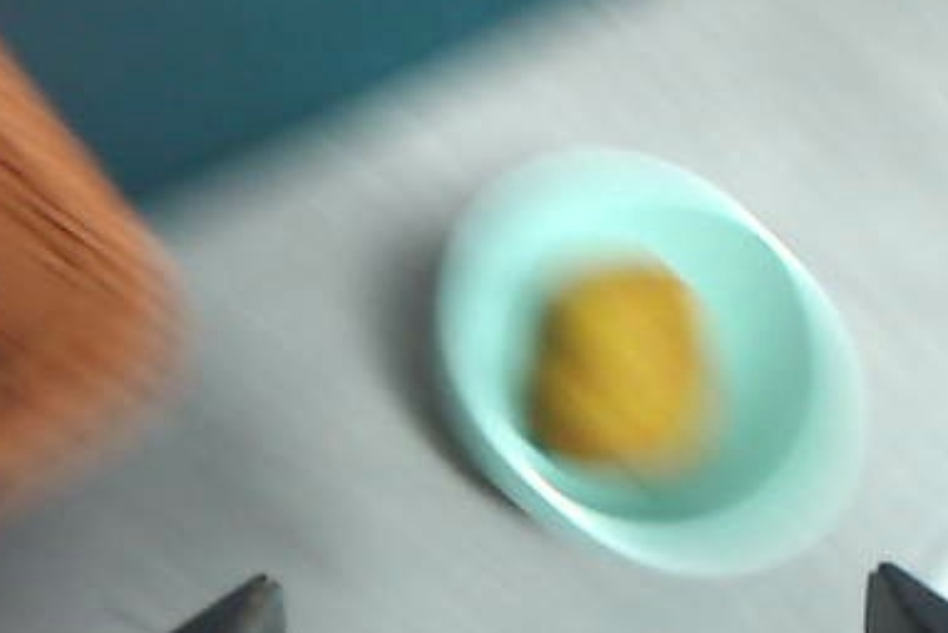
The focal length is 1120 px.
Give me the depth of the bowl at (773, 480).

That's 0.339 m.

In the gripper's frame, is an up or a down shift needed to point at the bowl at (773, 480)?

It's down in the gripper's frame.

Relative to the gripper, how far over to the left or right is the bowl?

0.057 m right, roughly.

